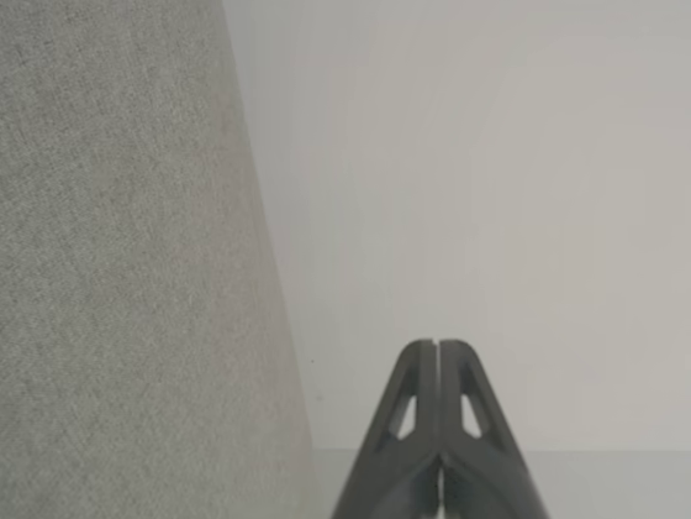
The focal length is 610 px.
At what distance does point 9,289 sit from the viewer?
0.192 meters

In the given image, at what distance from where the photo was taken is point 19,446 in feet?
0.631

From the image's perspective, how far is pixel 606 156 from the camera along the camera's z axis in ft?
1.936

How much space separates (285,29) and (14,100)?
420 millimetres

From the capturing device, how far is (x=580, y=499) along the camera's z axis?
850 millimetres

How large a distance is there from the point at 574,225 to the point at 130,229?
1.637ft

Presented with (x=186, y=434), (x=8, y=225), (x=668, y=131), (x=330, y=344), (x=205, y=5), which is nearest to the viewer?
(x=8, y=225)

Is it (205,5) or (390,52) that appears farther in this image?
(390,52)

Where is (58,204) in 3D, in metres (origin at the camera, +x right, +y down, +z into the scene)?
(-0.092, -0.017, 0.217)

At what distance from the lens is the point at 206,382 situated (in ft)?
1.064

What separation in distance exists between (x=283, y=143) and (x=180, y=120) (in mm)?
332

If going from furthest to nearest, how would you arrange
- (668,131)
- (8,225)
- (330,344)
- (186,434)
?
(330,344), (668,131), (186,434), (8,225)

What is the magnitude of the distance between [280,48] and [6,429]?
47.4cm

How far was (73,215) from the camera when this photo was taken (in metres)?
0.224

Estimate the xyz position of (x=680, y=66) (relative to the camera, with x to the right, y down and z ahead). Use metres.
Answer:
(0.315, -0.184, 0.535)

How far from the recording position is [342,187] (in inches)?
25.68

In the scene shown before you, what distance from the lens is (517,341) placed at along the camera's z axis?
0.717 meters

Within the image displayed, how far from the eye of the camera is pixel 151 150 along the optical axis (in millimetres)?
281

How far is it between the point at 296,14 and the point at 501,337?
418 mm

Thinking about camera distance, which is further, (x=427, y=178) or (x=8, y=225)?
(x=427, y=178)

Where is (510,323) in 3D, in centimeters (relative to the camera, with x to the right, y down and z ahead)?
(20.0, 7.6, 70.6)

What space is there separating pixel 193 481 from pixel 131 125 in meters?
0.166

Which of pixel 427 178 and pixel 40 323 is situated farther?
pixel 427 178
